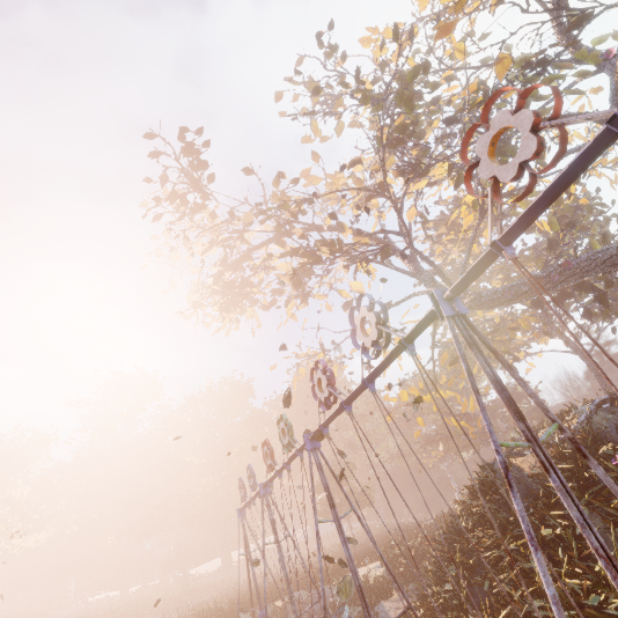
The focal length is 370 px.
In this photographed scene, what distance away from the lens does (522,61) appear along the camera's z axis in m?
17.9

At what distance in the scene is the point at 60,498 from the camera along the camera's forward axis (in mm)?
54833

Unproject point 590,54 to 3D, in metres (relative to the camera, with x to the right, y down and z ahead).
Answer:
(12.34, -11.13, 17.40)

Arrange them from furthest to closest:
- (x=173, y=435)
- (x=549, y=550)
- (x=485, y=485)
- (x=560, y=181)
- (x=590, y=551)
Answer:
(x=173, y=435), (x=485, y=485), (x=549, y=550), (x=590, y=551), (x=560, y=181)

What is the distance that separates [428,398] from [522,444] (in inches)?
884

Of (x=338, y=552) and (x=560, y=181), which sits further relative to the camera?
(x=338, y=552)

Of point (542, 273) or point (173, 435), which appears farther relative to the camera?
point (173, 435)

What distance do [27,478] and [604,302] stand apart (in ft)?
250

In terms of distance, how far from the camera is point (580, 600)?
8294mm

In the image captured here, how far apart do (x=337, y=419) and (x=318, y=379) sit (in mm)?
47866

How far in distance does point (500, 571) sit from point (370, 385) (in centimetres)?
896

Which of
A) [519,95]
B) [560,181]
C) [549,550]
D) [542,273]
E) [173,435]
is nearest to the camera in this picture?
[560,181]

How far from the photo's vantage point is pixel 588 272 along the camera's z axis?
51.6 feet

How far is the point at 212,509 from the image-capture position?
214 feet

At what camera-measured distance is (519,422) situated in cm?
418

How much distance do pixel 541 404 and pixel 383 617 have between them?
55.4 feet

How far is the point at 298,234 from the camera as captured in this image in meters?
16.7

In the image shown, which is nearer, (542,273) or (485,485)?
(485,485)

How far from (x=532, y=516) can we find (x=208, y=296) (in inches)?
908

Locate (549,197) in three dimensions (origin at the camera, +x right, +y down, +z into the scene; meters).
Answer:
(2.31, -1.07, 3.74)

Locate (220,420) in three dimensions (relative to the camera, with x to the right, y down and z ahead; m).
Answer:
(-17.72, 22.24, 71.67)

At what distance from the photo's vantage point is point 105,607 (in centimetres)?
5611

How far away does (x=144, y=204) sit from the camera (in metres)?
23.7
